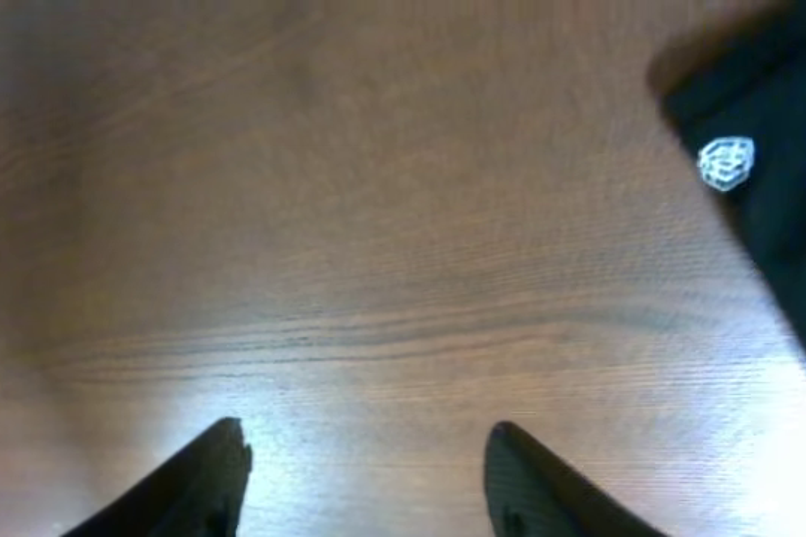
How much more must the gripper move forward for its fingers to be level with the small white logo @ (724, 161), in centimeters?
11.0 centimeters

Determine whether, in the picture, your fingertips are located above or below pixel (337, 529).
above

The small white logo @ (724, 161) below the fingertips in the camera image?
no

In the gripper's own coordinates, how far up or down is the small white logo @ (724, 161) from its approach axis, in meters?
0.032 meters up

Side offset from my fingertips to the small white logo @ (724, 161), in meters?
0.135 meters to the right

